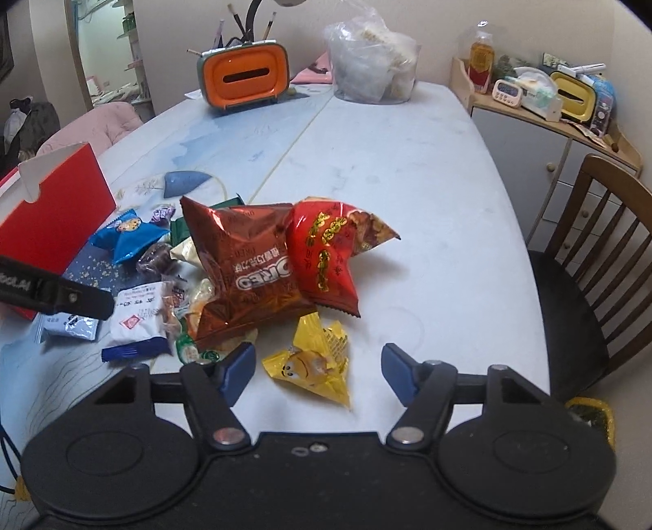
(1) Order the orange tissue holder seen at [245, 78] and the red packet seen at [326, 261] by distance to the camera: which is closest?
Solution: the red packet
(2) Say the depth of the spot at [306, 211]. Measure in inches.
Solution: 8.3in
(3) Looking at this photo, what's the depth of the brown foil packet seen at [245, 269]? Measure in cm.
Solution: 16.6cm
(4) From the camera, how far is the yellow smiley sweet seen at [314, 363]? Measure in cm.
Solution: 16.4cm
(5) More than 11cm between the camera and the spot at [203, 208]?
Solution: yes
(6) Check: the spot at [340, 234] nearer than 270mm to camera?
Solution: yes
